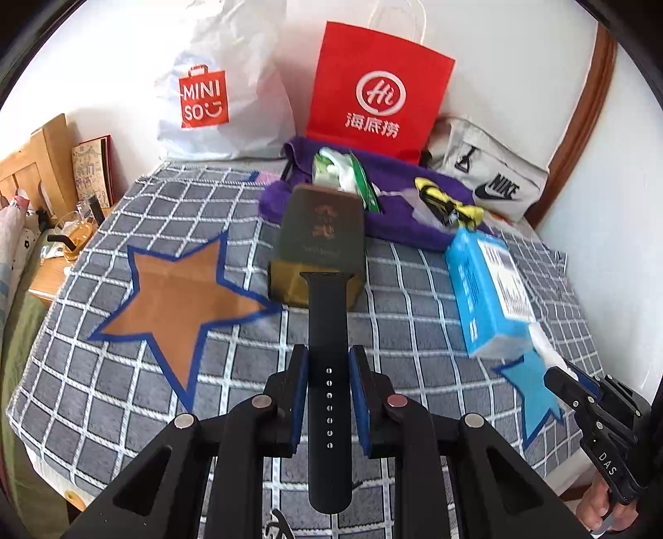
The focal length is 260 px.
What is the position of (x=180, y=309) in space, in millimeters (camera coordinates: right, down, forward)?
(-137, 20, 208)

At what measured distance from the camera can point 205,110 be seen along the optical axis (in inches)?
10.84

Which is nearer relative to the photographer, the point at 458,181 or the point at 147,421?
the point at 147,421

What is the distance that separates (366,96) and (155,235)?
38.7cm

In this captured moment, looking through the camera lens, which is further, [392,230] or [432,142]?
[432,142]

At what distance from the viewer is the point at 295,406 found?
0.261 ft

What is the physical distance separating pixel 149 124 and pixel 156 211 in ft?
1.278

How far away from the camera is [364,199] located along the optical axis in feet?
1.013

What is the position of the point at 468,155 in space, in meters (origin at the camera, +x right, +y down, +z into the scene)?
(0.283, -0.267, 0.407)

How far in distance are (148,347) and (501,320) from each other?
33.0cm

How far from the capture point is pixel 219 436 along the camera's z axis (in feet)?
0.219

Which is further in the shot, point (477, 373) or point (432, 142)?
point (432, 142)

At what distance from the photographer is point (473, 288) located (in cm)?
25.0

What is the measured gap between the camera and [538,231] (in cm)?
60.4

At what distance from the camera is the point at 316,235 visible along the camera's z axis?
8.38 inches

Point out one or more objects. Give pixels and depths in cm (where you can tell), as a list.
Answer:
- dark navy watch strap (328, 331): 13.0 cm
- blue box (488, 290): 22.7 cm
- purple towel (397, 215)
- grey checked bedspread (372, 290): 26.8 cm
- red paper bag (376, 91): 32.9 cm
- Nike bag (488, 174): 41.3 cm

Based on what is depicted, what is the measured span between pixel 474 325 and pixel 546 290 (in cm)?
29.3

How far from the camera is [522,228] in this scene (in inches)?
19.67
